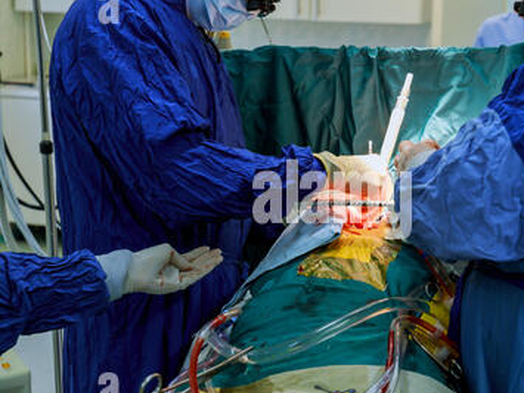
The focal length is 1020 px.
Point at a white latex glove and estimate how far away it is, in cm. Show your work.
Location: (157, 269)
Edges: (107, 275), (222, 260)
Apparent size = sqrt((222 - 107)**2 + (275 - 260)**2) = 116 px
Actual size ~ 23.0 cm
Distance from the camera = focal length * actual size / apparent size = 1020 * 23.0 / 116 = 202.2 cm
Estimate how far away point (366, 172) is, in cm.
237.5
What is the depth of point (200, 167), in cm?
196.6
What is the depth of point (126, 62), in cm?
196.3
